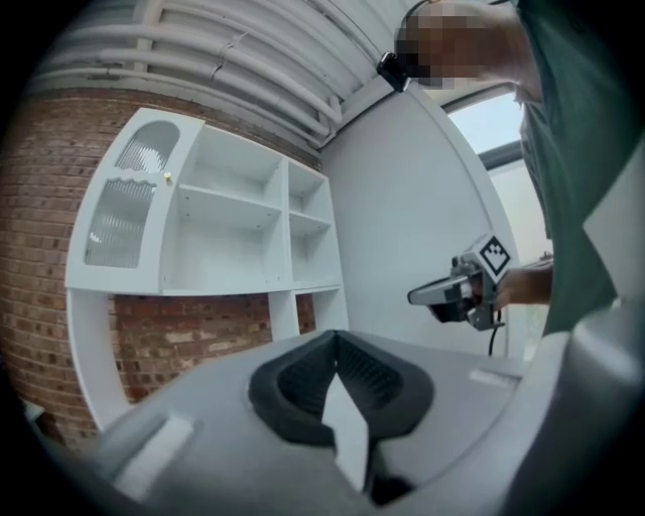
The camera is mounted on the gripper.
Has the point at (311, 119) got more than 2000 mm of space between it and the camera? no
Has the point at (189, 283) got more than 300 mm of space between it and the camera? yes
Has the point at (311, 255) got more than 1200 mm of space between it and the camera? no
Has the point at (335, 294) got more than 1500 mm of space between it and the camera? no
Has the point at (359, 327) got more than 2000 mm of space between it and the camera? no
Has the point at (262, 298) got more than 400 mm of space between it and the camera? yes
